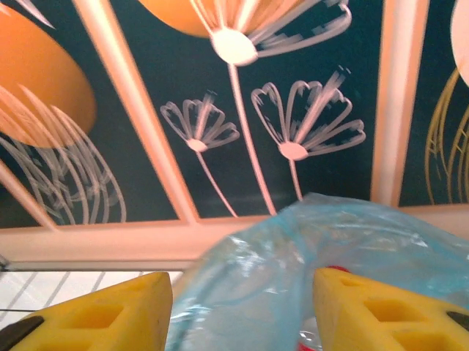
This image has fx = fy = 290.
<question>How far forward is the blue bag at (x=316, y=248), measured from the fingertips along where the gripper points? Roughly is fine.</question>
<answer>Roughly 14 cm ahead of the tips.</answer>
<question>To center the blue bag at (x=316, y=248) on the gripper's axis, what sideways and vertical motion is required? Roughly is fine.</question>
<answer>Move the gripper 7 cm to the right and 10 cm down.</answer>
